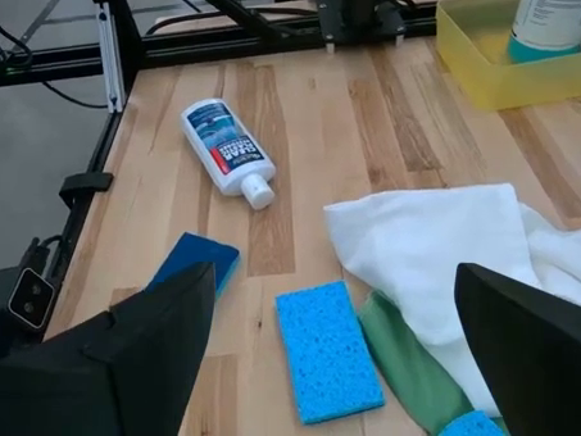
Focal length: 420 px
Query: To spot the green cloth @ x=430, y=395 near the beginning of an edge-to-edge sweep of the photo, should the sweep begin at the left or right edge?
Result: right
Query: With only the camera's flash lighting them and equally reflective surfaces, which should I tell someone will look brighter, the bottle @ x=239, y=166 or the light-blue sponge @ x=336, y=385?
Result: the light-blue sponge
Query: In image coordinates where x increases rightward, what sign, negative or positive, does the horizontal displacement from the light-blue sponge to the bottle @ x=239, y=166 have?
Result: negative
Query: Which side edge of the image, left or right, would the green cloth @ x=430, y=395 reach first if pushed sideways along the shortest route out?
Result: right
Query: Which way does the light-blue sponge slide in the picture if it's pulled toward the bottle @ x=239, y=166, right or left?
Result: left
